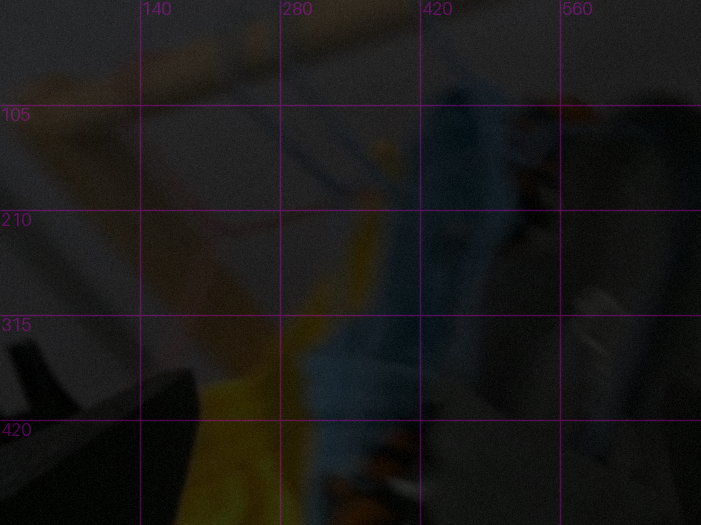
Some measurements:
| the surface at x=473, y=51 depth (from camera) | 70.3 cm |
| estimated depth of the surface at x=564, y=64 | 67.9 cm |
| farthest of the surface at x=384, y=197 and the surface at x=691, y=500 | the surface at x=384, y=197 |
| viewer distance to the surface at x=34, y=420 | 62.6 cm |
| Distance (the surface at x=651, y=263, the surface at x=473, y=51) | 33.8 cm |
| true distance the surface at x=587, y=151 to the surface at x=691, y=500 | 31.8 cm |
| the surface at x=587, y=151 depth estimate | 42.1 cm |
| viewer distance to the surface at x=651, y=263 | 42.4 cm |
